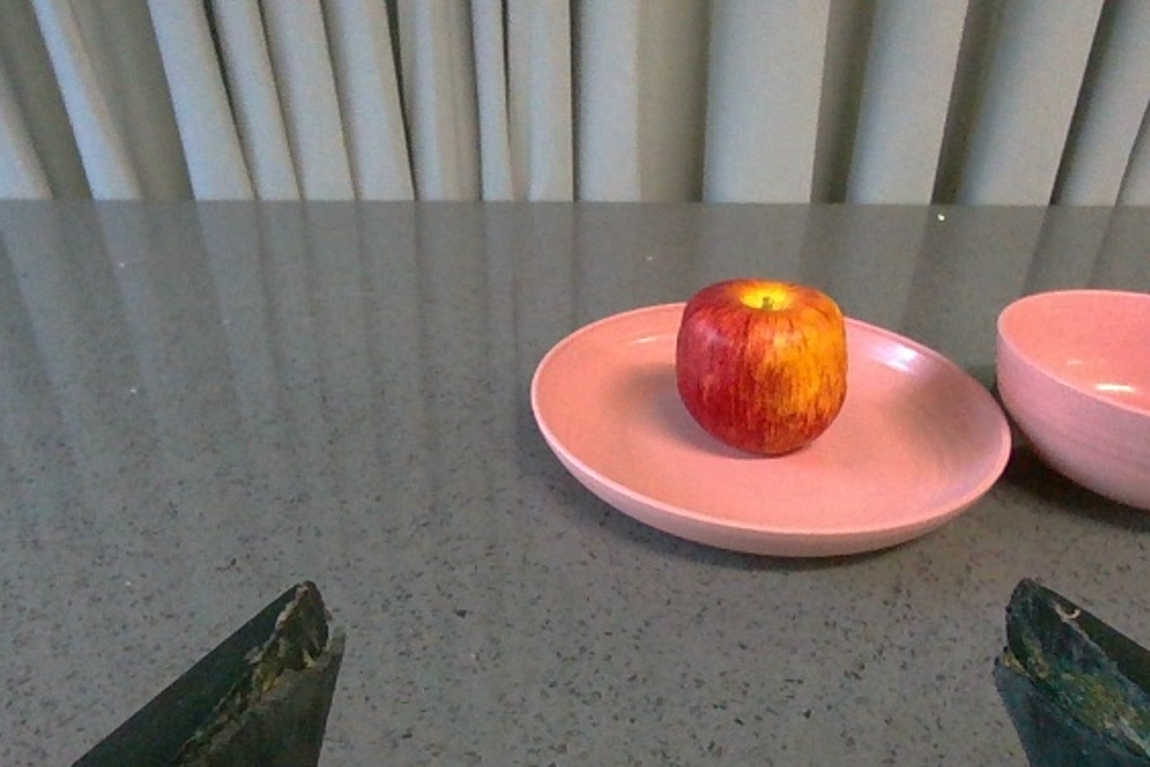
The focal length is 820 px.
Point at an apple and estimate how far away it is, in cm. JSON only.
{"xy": [763, 343], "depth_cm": 30.4}
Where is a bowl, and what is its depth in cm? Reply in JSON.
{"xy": [1112, 378], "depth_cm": 37.8}
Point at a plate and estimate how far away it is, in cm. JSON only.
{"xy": [912, 451], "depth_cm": 34.3}
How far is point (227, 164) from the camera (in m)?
0.693
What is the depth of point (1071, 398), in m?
0.289
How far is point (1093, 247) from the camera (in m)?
0.620
